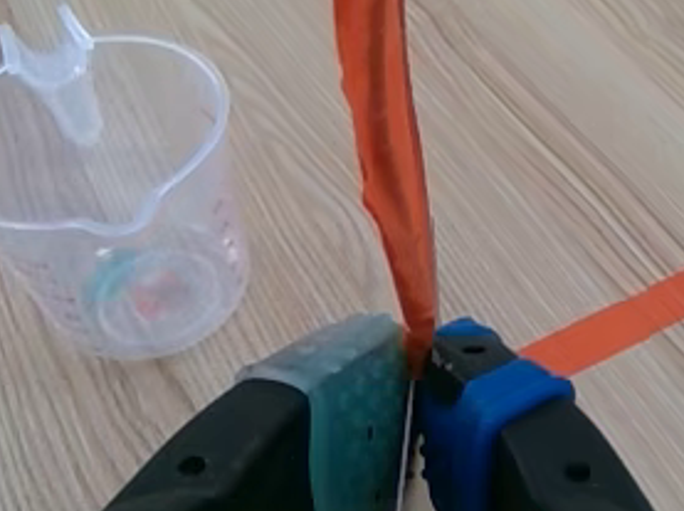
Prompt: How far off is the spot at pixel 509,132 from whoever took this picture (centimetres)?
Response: 42.7 centimeters

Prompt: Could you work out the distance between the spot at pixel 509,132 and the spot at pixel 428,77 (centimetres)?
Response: 5.3 centimeters

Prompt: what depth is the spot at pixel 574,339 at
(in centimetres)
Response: 35.0 centimeters

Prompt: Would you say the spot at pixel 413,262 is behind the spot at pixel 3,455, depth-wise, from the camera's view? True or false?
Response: false

